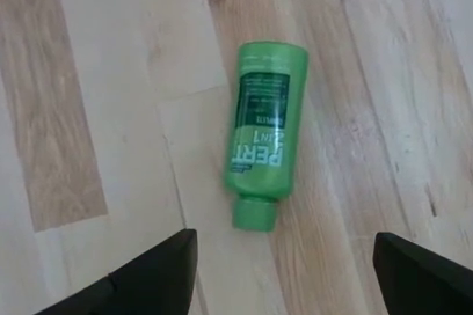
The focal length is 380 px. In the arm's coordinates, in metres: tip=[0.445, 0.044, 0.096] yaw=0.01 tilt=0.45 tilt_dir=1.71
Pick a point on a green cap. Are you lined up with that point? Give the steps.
Green cap: pixel (254, 213)
Spot straight below the gripper: (283, 232)
Gap right in the image ~ -0.015 m
Gap up in the image ~ 0.010 m
Image right, in the arm's axes = (cos(yaw), sin(yaw)) = (cos(0.01), sin(0.01)) = (1.000, 0.010)
Image up, in the arm's axes = (-sin(yaw), cos(yaw)) = (-0.010, 1.000)
Move = gap right * image right + gap up * image up = -0.015 * (1.000, 0.010) + 0.010 * (-0.010, 1.000) = (-0.015, 0.010) m
Goal = tip + move = (0.445, 0.044) + (-0.015, 0.010) = (0.430, 0.054) m
Distance to move = sqrt((-0.015)**2 + 0.010**2) = 0.018 m
Lined up (within 0.02 m)? 0.018 < 0.02, so yes
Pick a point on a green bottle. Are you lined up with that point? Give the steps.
Green bottle: pixel (271, 60)
Spot straight below the gripper: (283, 232)
Gap right in the image ~ -0.006 m
Gap up in the image ~ 0.089 m
Image right, in the arm's axes = (cos(yaw), sin(yaw)) = (cos(0.01), sin(0.01)) = (1.000, 0.010)
Image up, in the arm's axes = (-sin(yaw), cos(yaw)) = (-0.010, 1.000)
Move = gap right * image right + gap up * image up = -0.006 * (1.000, 0.010) + 0.089 * (-0.010, 1.000) = (-0.007, 0.089) m
Goal = tip + move = (0.445, 0.044) + (-0.007, 0.089) = (0.438, 0.133) m
Distance to move = sqrt((-0.007)**2 + 0.089**2) = 0.089 m
Lined up (within 0.02 m)? 0.089 >= 0.02, so no
